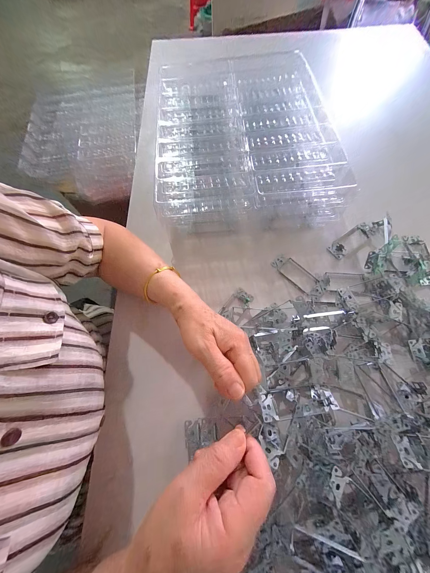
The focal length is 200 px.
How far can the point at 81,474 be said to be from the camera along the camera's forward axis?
209 mm

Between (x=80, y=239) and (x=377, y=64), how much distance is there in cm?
123.4

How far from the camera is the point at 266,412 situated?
0.27 m

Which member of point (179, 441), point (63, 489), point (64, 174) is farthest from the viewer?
point (64, 174)

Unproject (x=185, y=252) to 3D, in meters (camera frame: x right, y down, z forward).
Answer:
(-0.060, -0.071, 0.399)

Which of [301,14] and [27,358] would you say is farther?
[301,14]

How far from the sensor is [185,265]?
0.39 meters

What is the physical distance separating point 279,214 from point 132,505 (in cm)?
49.9

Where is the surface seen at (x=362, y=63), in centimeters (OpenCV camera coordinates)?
(56.5, -85.4, 74.7)

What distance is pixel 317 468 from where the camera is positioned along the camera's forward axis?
24.5 centimetres

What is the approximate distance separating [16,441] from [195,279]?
0.29 m

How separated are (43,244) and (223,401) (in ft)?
1.03

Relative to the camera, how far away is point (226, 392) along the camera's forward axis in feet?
0.67

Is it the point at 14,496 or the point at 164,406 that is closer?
the point at 14,496

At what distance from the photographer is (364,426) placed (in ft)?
0.86

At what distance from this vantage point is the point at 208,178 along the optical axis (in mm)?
365

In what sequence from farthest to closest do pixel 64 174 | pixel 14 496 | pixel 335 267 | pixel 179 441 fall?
pixel 64 174 → pixel 335 267 → pixel 179 441 → pixel 14 496

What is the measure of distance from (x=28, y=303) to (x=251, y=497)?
266mm

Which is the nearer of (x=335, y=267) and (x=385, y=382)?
(x=385, y=382)

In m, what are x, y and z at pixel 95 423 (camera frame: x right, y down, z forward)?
(-0.143, 0.164, 0.234)

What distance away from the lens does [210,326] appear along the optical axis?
22.9cm

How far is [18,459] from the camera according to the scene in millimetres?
170

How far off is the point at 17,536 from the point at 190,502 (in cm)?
14.1
